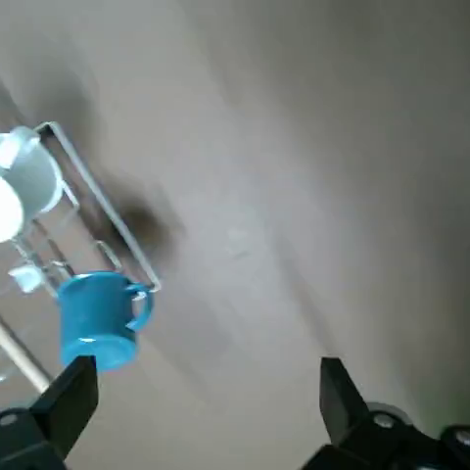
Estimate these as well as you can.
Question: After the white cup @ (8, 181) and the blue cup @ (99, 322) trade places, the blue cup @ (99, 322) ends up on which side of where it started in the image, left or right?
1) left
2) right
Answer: 1

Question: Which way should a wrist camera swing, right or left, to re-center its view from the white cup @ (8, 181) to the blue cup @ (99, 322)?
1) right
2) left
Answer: 1

